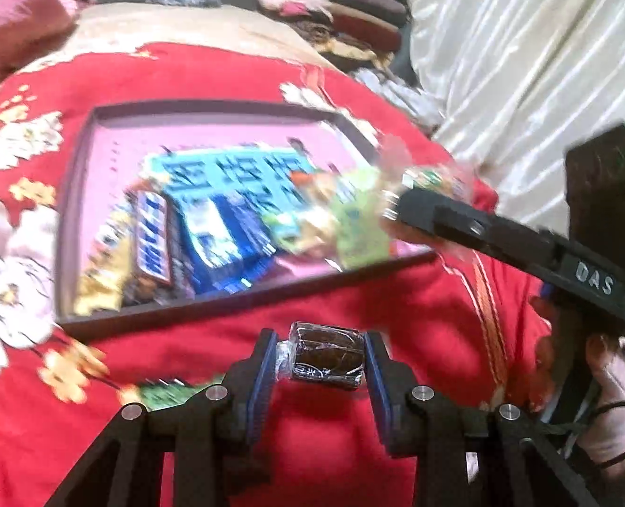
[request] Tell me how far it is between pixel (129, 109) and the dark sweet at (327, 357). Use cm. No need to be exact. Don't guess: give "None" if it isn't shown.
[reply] Roughly 29 cm
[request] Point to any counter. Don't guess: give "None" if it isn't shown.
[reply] None
